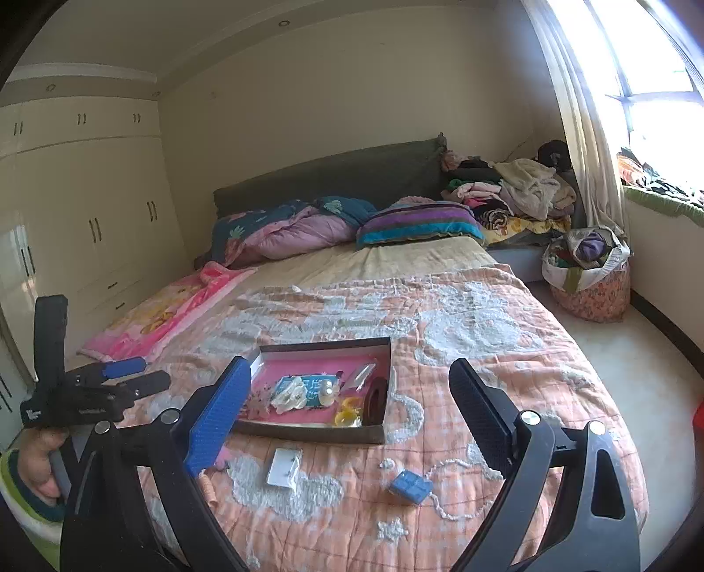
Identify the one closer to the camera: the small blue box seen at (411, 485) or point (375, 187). Should be the small blue box seen at (411, 485).
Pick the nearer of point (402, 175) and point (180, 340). The nearer one is point (180, 340).
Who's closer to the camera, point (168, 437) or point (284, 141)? The nearer one is point (168, 437).
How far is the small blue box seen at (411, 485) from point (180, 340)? Estimated: 2.7 ft.
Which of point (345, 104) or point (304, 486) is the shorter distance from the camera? The nearer one is point (304, 486).
